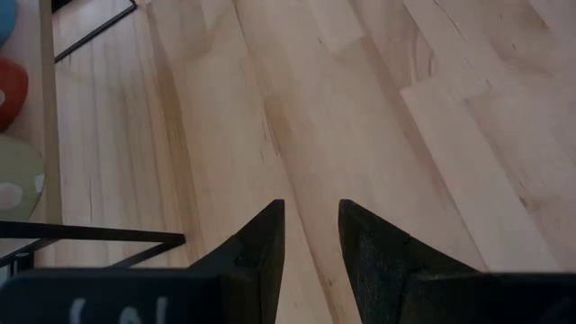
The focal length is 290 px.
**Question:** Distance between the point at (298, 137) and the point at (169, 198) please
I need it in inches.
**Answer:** 6.9

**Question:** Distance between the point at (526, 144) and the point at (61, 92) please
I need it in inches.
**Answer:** 25.2

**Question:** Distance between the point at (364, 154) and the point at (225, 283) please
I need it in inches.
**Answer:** 10.6

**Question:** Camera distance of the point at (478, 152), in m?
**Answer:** 0.260

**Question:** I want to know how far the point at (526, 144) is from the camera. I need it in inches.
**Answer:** 9.8

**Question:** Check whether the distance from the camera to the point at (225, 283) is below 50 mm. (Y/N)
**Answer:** Y

